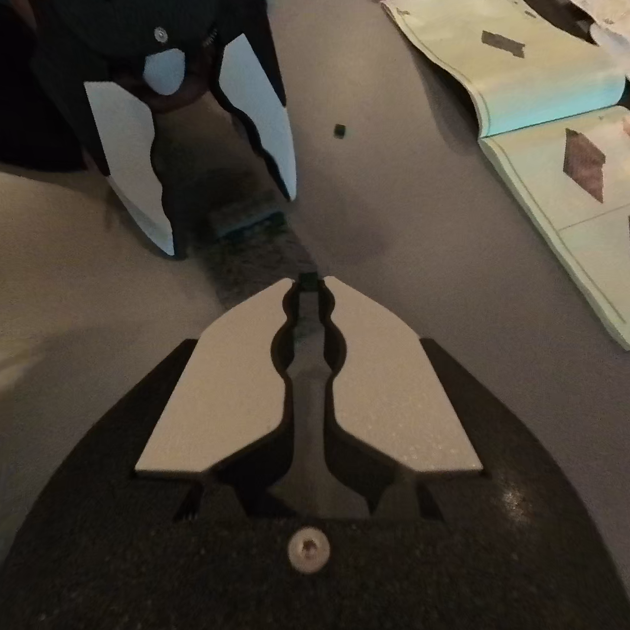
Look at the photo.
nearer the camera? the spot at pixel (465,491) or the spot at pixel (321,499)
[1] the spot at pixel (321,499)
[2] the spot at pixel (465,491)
2
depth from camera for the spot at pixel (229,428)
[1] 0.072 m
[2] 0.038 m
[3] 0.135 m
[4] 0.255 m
1
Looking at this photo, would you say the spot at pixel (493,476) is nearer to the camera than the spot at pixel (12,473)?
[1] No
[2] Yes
2
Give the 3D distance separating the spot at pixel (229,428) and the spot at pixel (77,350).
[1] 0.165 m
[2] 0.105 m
1
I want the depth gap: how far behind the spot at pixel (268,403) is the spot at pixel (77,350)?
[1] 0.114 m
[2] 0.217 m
1
